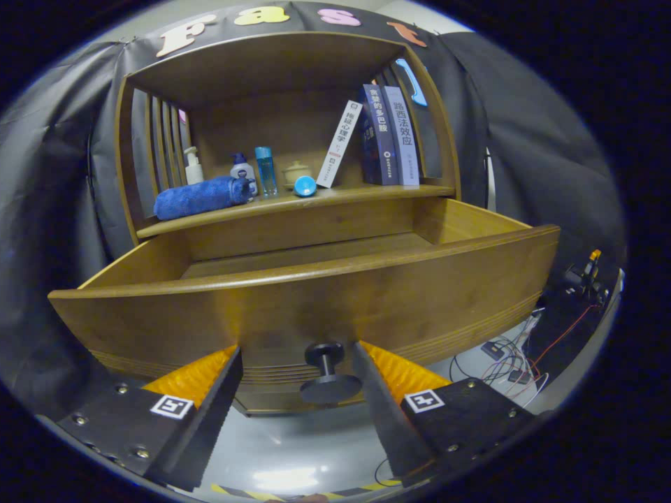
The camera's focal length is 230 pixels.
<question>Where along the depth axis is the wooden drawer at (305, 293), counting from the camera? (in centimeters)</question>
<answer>Its depth is about 12.3 cm.</answer>
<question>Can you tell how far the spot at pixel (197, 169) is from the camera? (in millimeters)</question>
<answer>Approximately 453 mm.</answer>
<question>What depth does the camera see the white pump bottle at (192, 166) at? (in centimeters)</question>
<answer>About 44.2 cm.</answer>
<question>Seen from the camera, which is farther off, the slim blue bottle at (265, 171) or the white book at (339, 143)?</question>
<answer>That would be the slim blue bottle.</answer>
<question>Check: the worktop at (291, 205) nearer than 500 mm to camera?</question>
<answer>yes</answer>
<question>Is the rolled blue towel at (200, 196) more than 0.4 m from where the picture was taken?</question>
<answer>no</answer>
